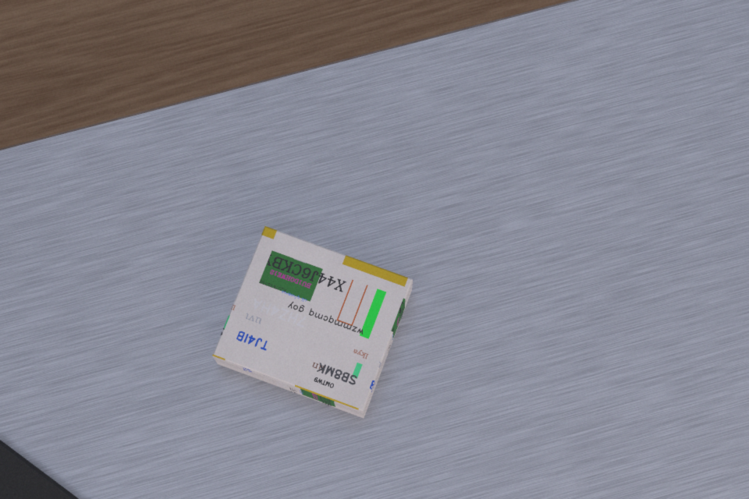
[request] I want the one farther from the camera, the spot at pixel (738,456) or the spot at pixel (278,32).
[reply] spot at pixel (278,32)
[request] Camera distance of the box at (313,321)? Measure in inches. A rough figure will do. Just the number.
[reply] 29
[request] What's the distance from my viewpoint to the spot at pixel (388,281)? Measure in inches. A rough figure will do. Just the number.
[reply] 30
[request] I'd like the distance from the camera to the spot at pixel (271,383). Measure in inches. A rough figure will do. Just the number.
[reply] 30
